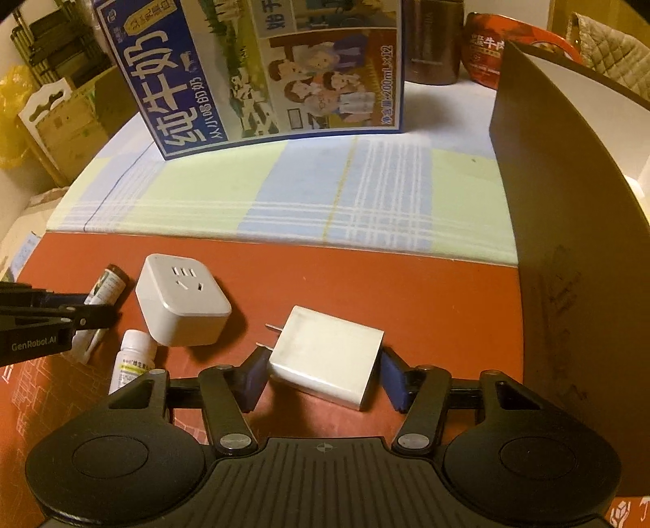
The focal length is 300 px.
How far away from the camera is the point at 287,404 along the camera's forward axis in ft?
0.53

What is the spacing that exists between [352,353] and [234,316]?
96 mm

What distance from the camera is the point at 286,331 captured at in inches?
5.42

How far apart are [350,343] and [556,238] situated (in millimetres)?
126

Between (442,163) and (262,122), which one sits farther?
(262,122)

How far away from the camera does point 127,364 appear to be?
0.15 meters

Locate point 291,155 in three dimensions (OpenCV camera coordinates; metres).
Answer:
(-0.032, -0.123, 0.280)

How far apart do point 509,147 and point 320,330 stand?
0.23 metres

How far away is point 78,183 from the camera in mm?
340

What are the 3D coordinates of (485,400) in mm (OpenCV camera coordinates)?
(44, 32, 69)

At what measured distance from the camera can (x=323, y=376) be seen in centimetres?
12.4

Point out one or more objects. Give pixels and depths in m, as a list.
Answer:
- small white pill bottle (133, 356): 0.158 m
- blue milk carton box (265, 69): 0.225 m
- red bowl (486, 52): 0.309 m
- white socket adapter (178, 305): 0.150 m
- white charger (329, 356): 0.130 m
- tall dark board (568, 243): 0.115 m

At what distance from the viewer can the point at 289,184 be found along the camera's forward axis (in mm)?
256

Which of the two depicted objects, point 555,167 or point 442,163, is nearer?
point 555,167

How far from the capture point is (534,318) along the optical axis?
0.15 metres

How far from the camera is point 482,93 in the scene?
0.34m

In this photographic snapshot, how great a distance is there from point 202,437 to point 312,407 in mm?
67
